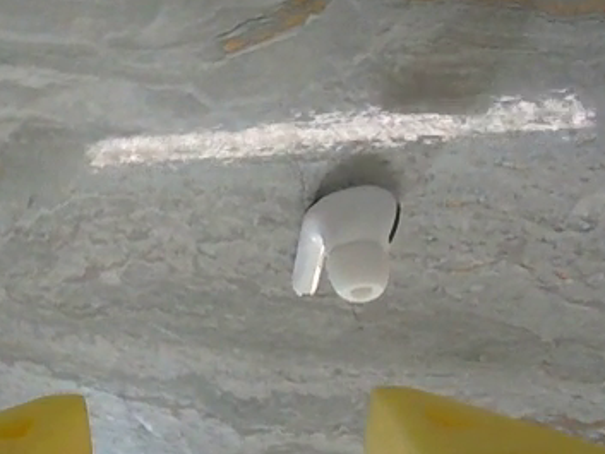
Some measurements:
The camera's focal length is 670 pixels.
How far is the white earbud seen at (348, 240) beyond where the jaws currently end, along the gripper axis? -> 4cm ahead.
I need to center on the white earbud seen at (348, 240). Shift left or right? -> Right, as far as I can tell.
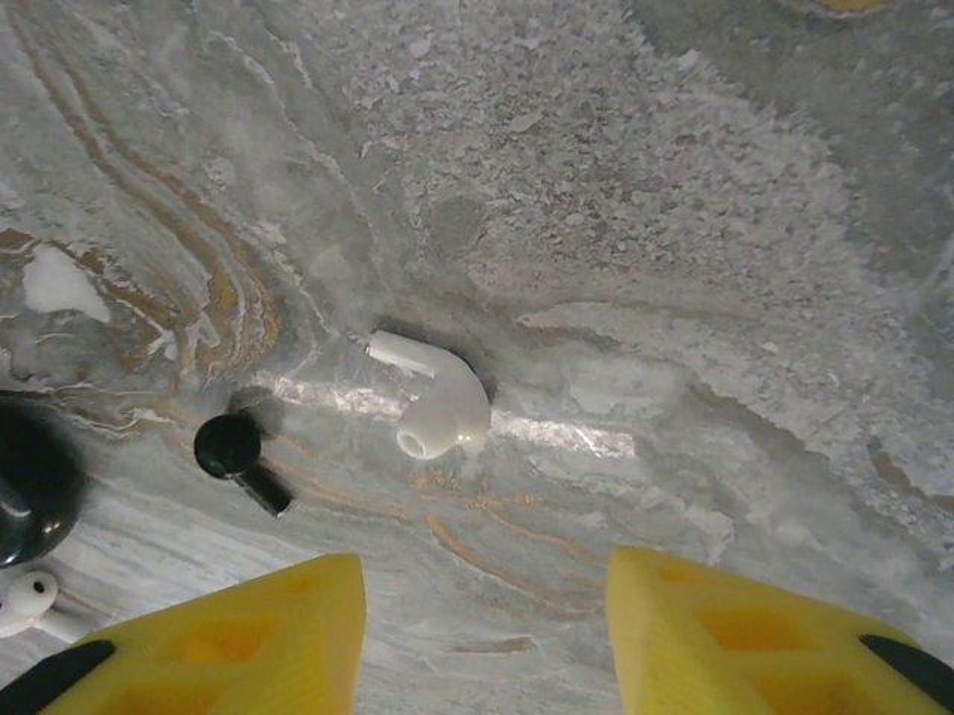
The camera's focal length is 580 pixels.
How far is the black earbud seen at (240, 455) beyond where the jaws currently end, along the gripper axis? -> 5cm ahead.
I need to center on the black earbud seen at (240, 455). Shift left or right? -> Left, as far as I can tell.
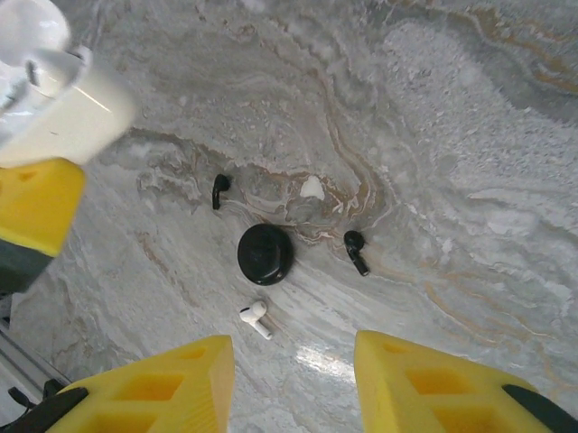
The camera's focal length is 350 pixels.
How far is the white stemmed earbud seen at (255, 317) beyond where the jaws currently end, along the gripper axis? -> 15cm ahead.
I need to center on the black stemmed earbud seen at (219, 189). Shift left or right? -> Left, as far as I can tell.
